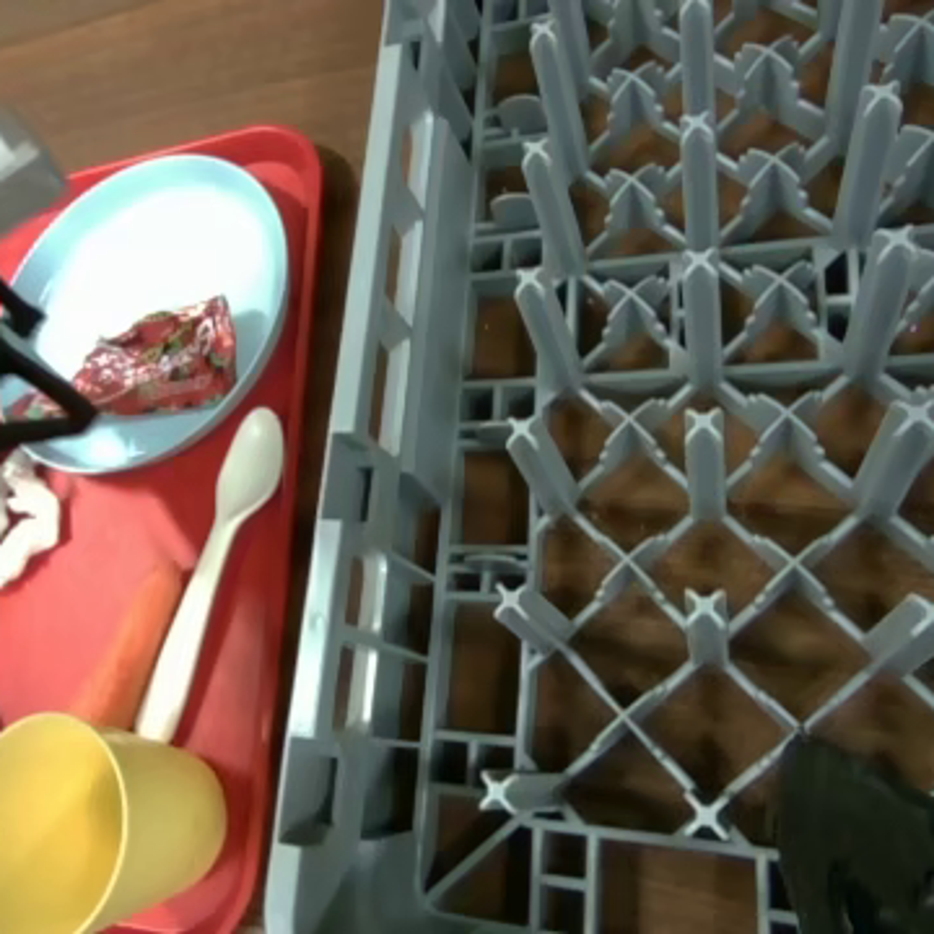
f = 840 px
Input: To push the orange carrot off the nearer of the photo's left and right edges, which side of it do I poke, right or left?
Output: right
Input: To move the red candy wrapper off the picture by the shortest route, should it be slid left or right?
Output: left
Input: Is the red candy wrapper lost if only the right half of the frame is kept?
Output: yes
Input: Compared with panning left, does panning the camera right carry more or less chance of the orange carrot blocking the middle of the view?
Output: less
